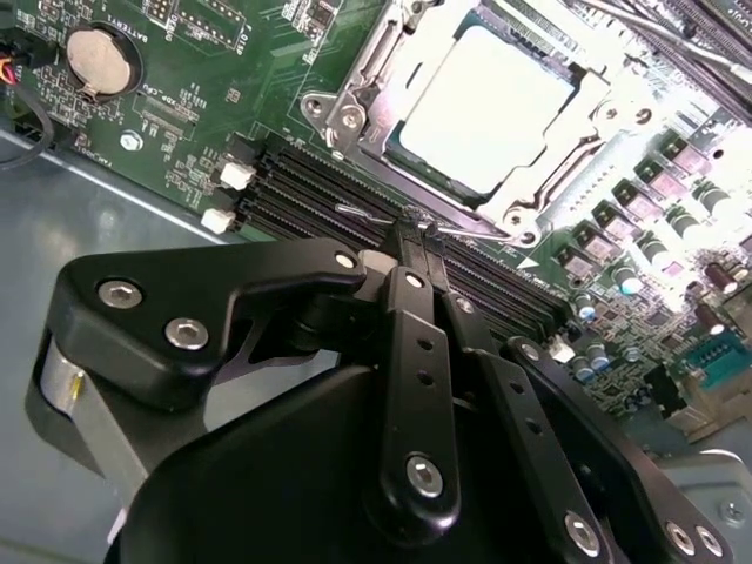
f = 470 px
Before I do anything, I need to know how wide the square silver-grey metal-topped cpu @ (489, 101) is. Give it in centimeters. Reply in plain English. The physical width of the square silver-grey metal-topped cpu @ (489, 101) comes out to 4.3 centimeters.
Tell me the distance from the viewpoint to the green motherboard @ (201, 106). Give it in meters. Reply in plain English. Measured from the camera, the green motherboard @ (201, 106) is 0.160 meters away.
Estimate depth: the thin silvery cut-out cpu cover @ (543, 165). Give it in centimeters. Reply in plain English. The thin silvery cut-out cpu cover @ (543, 165) has a depth from the camera of 15.9 centimeters.
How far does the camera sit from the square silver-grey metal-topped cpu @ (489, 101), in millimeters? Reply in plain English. From the viewpoint of this photo, the square silver-grey metal-topped cpu @ (489, 101) is 146 millimeters away.
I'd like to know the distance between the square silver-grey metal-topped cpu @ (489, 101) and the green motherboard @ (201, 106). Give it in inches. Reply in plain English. Straight-line distance, the square silver-grey metal-topped cpu @ (489, 101) to the green motherboard @ (201, 106): 3.8 inches.
